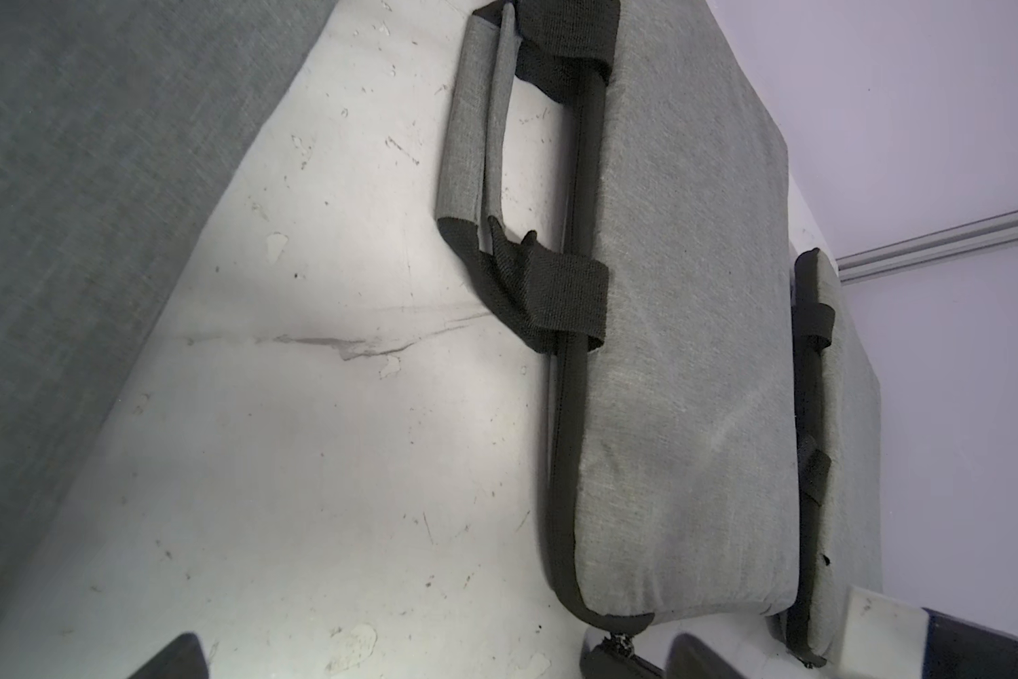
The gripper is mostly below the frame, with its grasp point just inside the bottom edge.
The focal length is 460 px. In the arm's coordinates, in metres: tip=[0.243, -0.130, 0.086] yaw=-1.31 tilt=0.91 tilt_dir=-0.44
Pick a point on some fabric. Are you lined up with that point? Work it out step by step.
Fabric: pixel (26, 142)
Going straight down, the gripper lands at: (308, 598)
Gap right in the picture ≈ -0.079 m
Gap up in the picture ≈ 0.098 m
Picture right, in the arm's axes = (cos(yaw), sin(yaw)) = (cos(-1.31), sin(-1.31)) = (0.258, -0.966)
Picture up, in the arm's axes = (-sin(yaw), cos(yaw)) = (0.966, 0.258)
Move = gap right · picture right + gap up · picture up = -0.079 · (0.258, -0.966) + 0.098 · (0.966, 0.258) = (0.074, 0.102) m
Goal = tip + move = (0.243, -0.130) + (0.074, 0.102) = (0.317, -0.028) m
Length of the move = √(0.074² + 0.102²) = 0.126 m
Lined up (within 0.02 m)? 0.126 ≥ 0.02, so no
